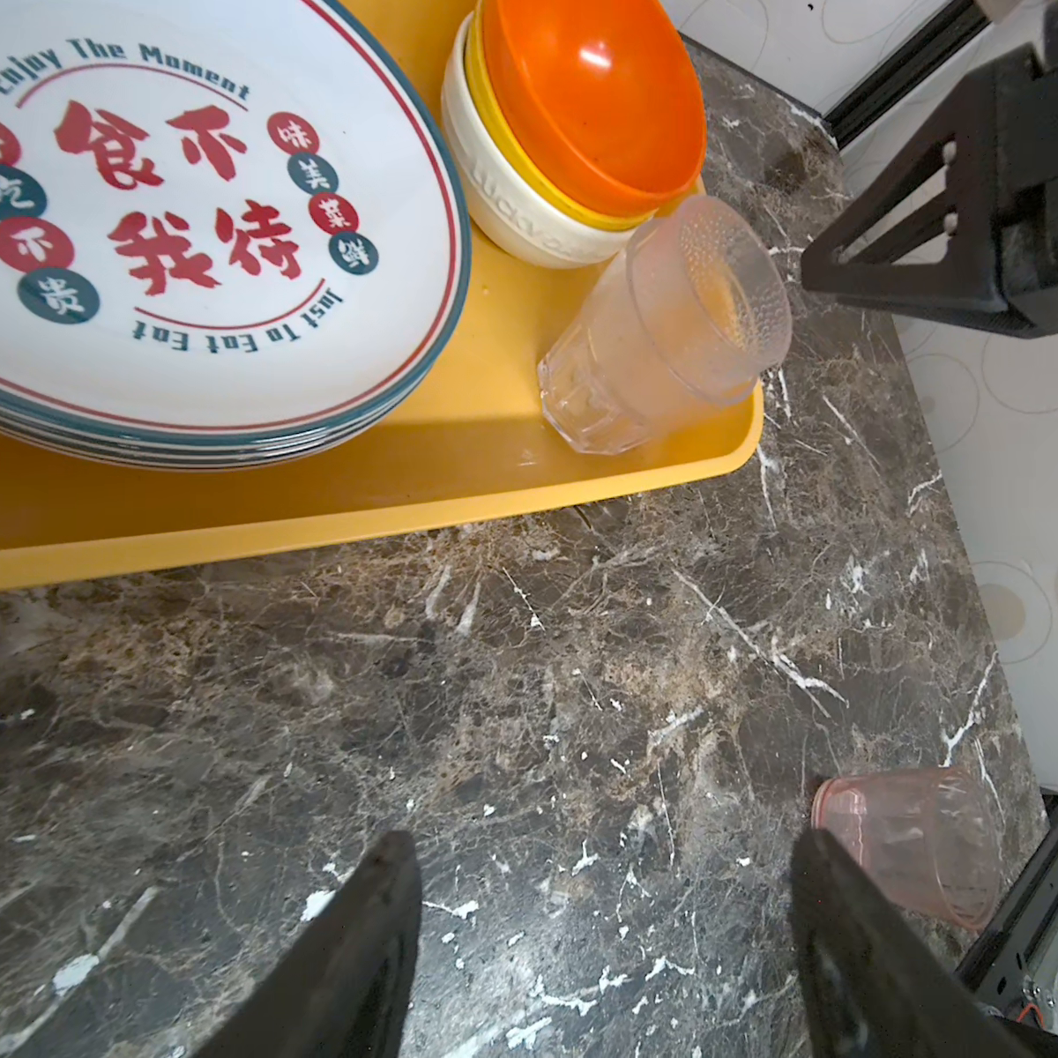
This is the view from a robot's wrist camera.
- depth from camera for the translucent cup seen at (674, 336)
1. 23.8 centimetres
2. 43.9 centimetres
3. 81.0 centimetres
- 1
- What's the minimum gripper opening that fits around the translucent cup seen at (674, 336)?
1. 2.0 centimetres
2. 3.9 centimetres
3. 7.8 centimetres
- 3
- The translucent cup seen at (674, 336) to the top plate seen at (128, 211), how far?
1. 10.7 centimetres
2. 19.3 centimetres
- 2
